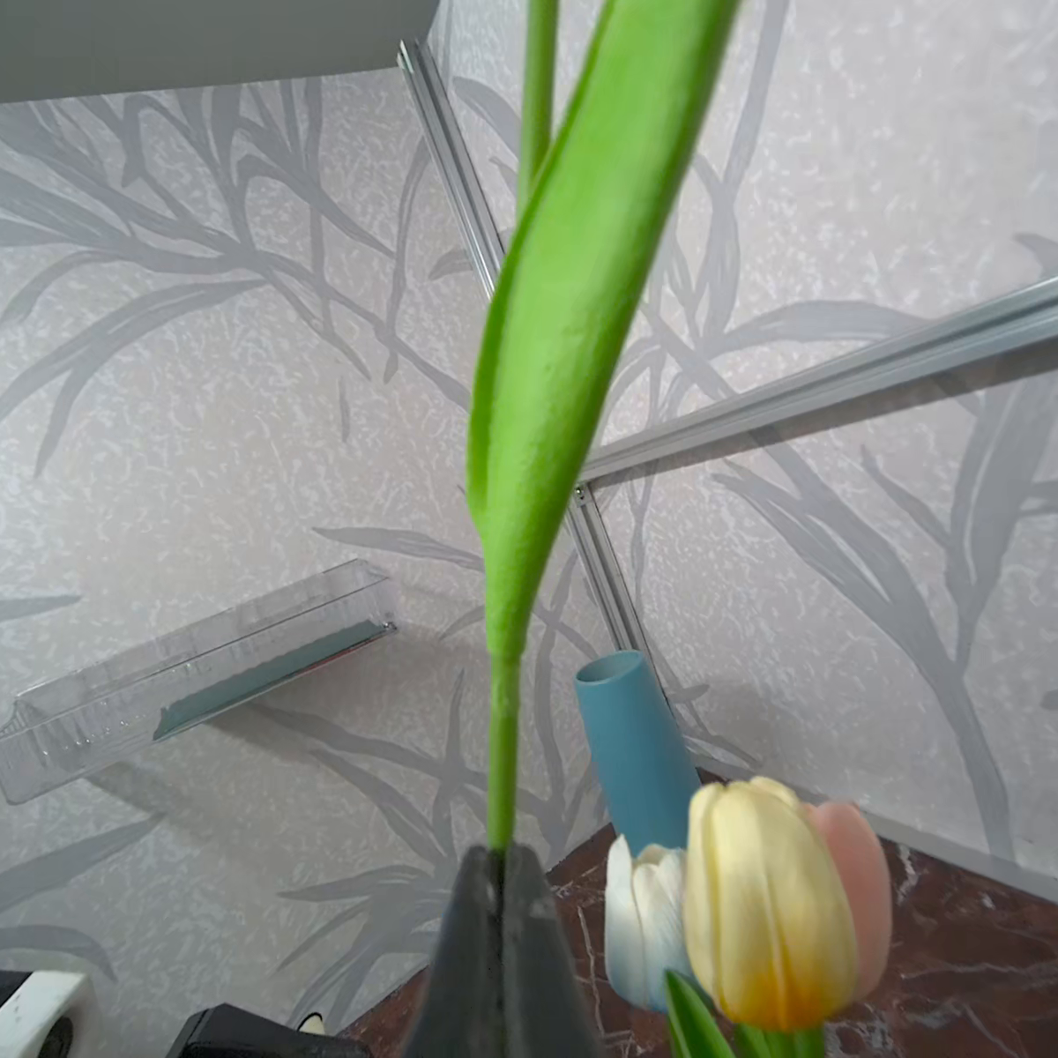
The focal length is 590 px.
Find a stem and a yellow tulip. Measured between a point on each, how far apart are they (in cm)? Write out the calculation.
Stem: at (505, 666), depth ≈ 8.2 cm
Yellow tulip: at (770, 927), depth ≈ 11.7 cm
Offset in the image plane ≈ 7.7 cm
Depth offset = 11.7 − 8.2 = 3.5 cm
Total distance = √(offset in the image plane² + depth offset²) = √(7.7² + 3.5²) = 8.5 cm
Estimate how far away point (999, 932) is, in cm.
42.3
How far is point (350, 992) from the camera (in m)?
0.671
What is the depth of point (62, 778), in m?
0.492
